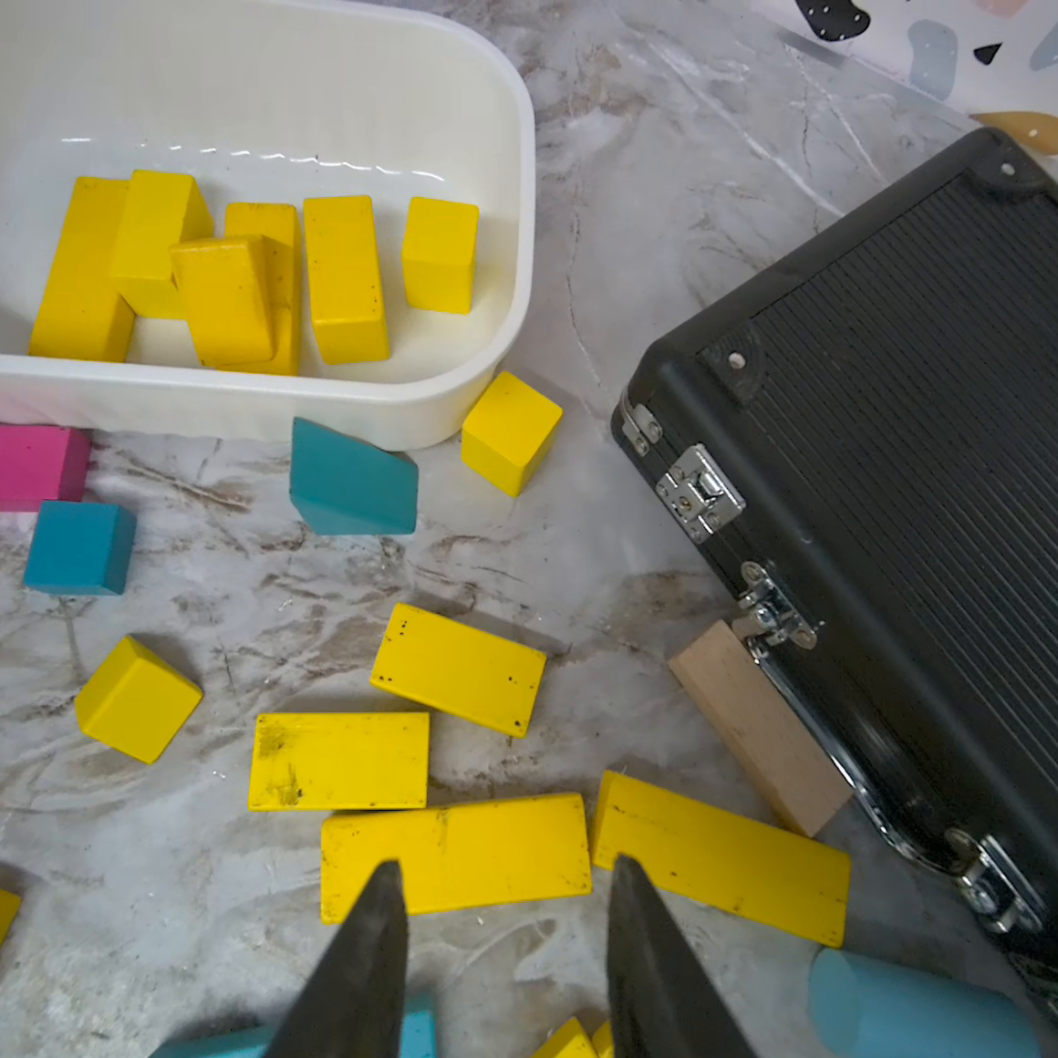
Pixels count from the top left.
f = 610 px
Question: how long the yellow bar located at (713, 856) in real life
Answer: About 9.3 centimetres, I think.

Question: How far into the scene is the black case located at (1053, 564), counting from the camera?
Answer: Roughly 20.7 centimetres.

